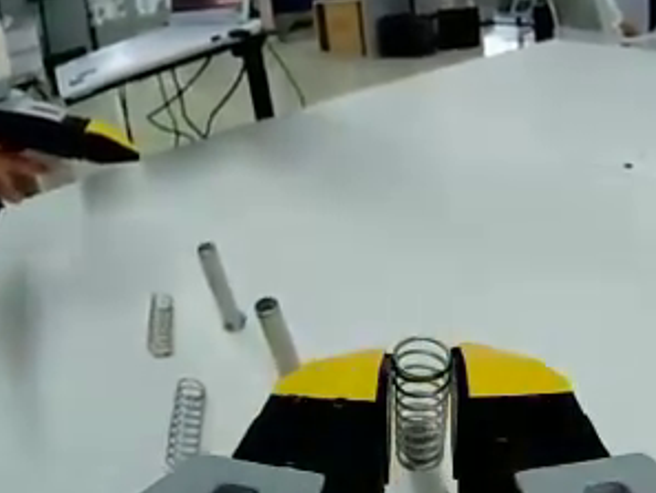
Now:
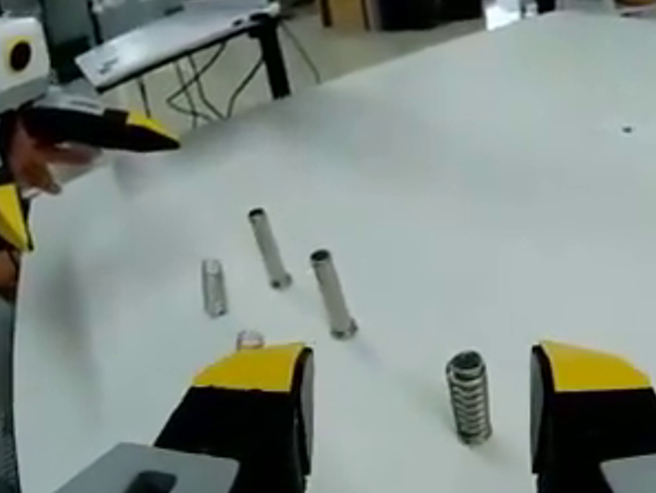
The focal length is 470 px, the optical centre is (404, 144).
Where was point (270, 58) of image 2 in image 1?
[254, 78]
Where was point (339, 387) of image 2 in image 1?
hidden
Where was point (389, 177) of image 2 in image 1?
[364, 210]
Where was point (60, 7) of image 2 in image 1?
[60, 17]
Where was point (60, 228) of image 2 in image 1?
[20, 243]
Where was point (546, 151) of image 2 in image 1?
[536, 186]
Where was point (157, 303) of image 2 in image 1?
[105, 333]
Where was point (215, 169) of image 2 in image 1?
[185, 191]
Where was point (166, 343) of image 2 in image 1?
[108, 378]
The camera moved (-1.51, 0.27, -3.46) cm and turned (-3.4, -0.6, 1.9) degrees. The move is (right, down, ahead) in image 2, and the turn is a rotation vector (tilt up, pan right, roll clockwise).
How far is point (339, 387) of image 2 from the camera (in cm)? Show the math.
Same point in image 1: hidden, so can't triangulate
Depth by eye: about 22.2 cm
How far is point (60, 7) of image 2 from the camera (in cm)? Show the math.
Same point in image 1: (60, 17)
Lens distortion: too large to triangulate
Depth by eye: about 423.0 cm
